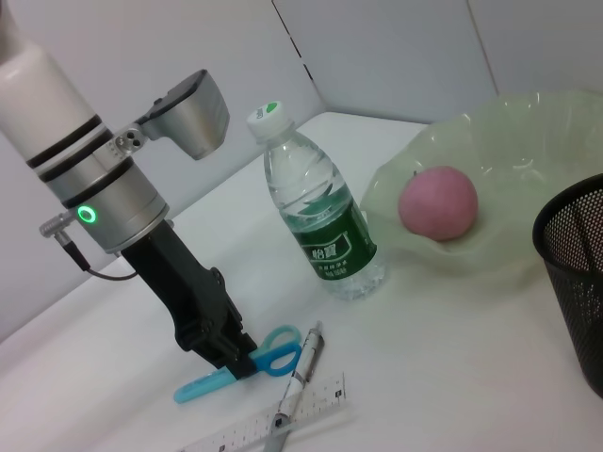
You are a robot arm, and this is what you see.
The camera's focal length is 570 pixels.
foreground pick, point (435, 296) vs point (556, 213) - Point (556, 213)
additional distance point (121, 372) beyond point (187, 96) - 211 millimeters
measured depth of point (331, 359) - 451 millimeters
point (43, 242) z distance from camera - 798 millimeters
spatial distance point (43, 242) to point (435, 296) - 582 millimeters
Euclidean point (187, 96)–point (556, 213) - 234 millimeters
